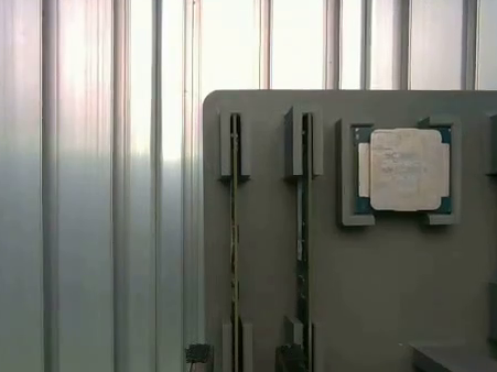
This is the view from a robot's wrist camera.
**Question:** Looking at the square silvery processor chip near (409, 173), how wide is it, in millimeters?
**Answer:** The width of the square silvery processor chip near (409, 173) is 43 mm.

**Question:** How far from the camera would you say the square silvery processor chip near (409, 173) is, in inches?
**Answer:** From the lens, the square silvery processor chip near (409, 173) is about 9.0 in away.

